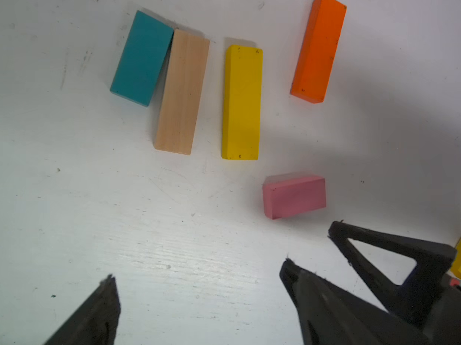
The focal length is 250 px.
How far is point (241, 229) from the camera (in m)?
0.231
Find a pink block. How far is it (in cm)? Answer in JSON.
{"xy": [294, 193], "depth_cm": 22.9}
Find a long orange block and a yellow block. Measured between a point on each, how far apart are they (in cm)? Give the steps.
Long orange block: pixel (324, 27), depth ≈ 22.7 cm
Yellow block: pixel (244, 58), depth ≈ 20.9 cm
Gap in the image plane ≈ 8.2 cm
Depth gap = 22.7 - 20.9 = 1.8 cm
Straight-line distance = √(gap in the image plane² + depth gap²) = √(8.2² + 1.8²) = 8.4 cm
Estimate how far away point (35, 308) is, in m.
0.188
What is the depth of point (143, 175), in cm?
20.4
